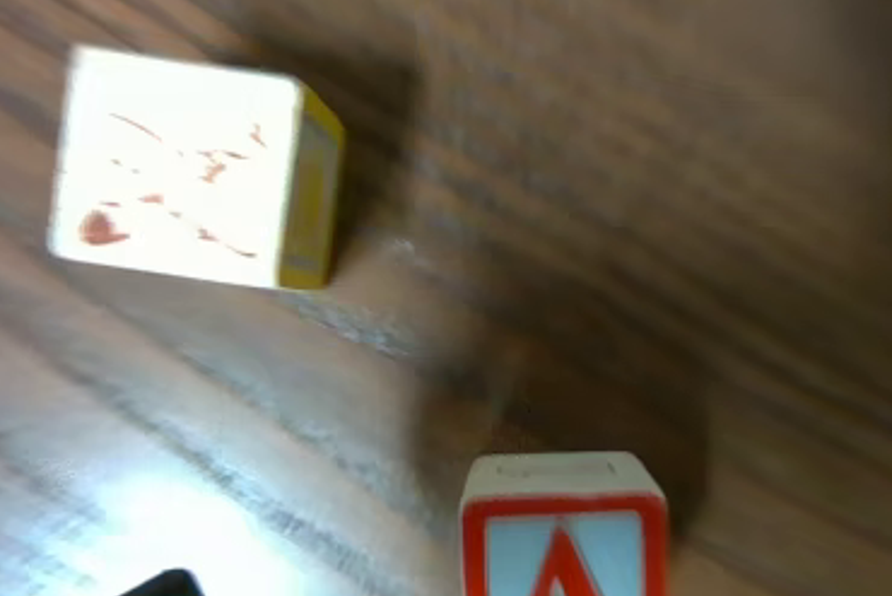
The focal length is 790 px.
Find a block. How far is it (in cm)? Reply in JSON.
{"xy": [560, 510], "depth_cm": 11.2}
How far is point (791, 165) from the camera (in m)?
0.14
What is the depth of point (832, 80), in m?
0.14
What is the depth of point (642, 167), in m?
0.14
